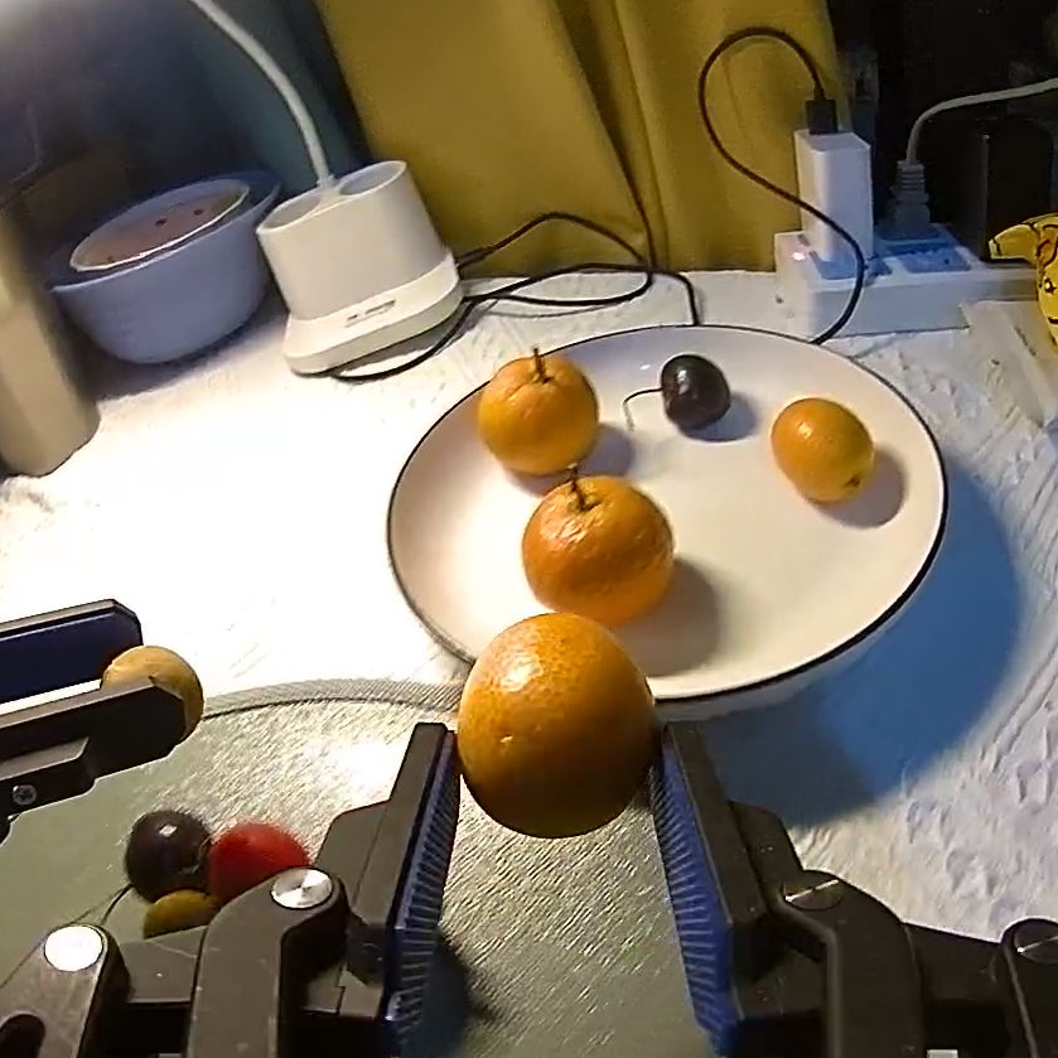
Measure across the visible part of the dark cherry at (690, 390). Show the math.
Real size ≈ 2.9 cm
Edges: (664, 364), (720, 420)
Apparent size = √((720 − 664)² + (420 − 364)²) = 79 px
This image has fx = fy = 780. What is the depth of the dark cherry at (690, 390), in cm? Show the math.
Depth = focal length × real size ÷ apparent size = 780 × 2.9 ÷ 79 = 28.6 cm
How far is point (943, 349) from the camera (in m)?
0.307
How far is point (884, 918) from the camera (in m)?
0.071
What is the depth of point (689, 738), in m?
0.113
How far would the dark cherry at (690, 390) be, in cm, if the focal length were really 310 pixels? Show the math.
Depth = focal length × real size ÷ apparent size = 310 × 2.9 ÷ 79 = 11.4 cm
